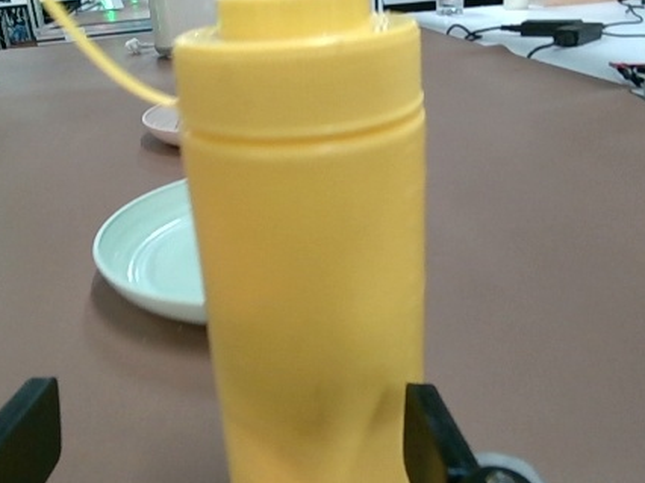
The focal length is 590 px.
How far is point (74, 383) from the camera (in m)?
0.278
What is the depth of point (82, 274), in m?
0.378
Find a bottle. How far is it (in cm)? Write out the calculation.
Position in the image: (303, 255)
Endpoints: (192, 206), (424, 191)
Span in the image = sqrt((424 - 192)^2 + (206 - 191)^2) = 232 px
Physical span ≈ 5.3 cm
Distance = focal length * physical span / span in the image = 590 * 5.3 / 232 = 13.5 cm
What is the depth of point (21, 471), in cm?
12.8
